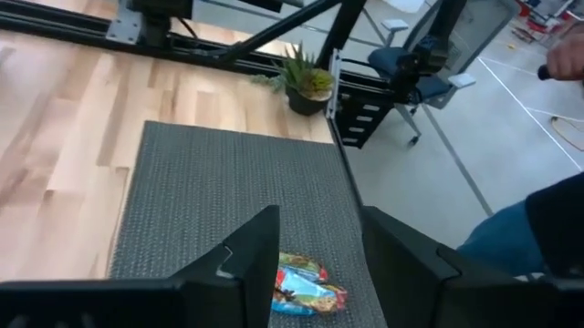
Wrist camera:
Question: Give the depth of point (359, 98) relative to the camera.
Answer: 76.2 centimeters

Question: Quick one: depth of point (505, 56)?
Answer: 425.4 centimeters

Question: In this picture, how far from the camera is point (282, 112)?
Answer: 61.8 centimeters

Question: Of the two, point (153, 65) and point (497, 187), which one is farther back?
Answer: point (497, 187)

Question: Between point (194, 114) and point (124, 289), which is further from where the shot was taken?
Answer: point (194, 114)

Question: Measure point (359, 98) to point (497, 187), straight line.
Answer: 201.2 centimeters

